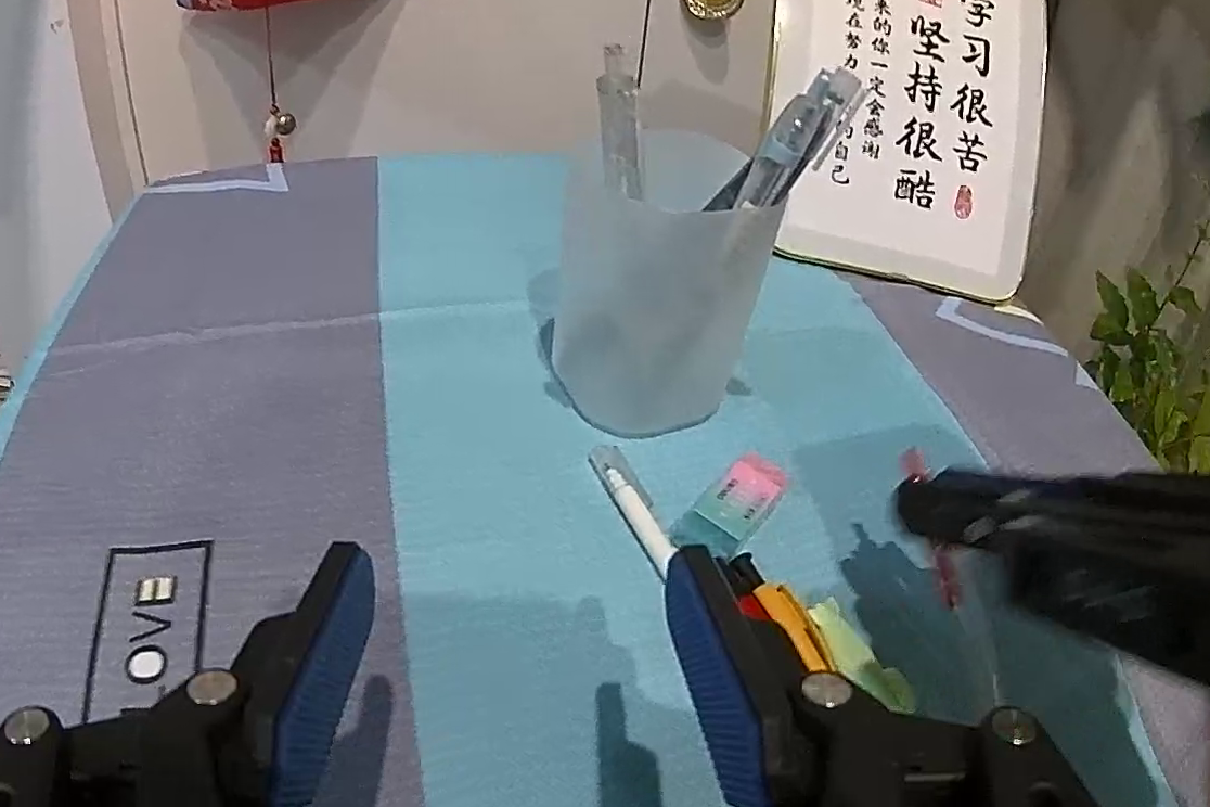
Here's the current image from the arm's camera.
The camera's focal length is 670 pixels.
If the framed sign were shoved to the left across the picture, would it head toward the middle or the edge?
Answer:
the middle
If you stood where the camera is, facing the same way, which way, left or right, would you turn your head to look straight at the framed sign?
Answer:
right
